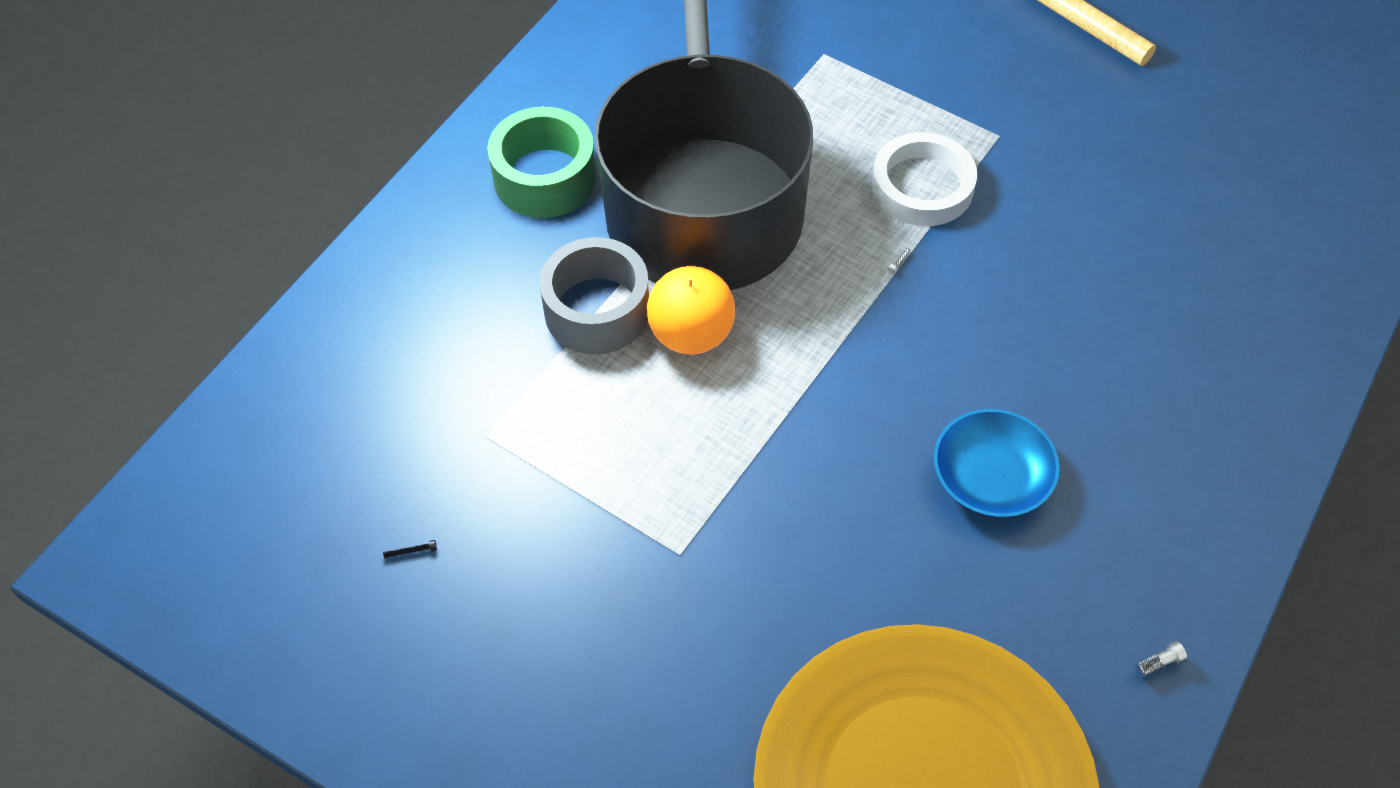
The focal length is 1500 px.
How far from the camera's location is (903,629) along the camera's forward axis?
1.205 metres

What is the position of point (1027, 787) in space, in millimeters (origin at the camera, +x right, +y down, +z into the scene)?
(251, 302, 1147)

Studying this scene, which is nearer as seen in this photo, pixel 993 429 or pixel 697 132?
pixel 993 429

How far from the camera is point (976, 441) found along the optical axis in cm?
131.6

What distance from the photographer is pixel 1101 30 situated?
1.573 meters

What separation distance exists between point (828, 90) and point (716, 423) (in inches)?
16.66

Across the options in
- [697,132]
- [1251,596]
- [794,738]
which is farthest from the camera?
[697,132]

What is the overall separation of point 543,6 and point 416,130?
334 millimetres

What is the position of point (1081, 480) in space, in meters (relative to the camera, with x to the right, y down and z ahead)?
(0.331, 0.075, 1.300)

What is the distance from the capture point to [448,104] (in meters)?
2.385

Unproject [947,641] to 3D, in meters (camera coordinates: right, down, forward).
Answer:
(0.199, 0.199, 1.201)

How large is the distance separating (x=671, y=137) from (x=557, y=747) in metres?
0.633

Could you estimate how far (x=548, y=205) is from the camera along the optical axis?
1450mm

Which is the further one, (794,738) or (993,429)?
(993,429)

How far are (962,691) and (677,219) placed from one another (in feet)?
1.546

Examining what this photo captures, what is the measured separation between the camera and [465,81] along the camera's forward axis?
2.412m

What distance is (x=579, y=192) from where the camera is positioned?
4.782ft

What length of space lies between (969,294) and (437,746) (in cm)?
63.6

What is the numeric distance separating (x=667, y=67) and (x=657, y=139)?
9.1cm

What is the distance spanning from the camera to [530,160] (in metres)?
1.506

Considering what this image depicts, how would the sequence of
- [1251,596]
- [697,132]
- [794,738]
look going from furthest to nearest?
[697,132] → [1251,596] → [794,738]

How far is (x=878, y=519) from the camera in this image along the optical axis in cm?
128.1

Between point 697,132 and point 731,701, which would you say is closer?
point 731,701
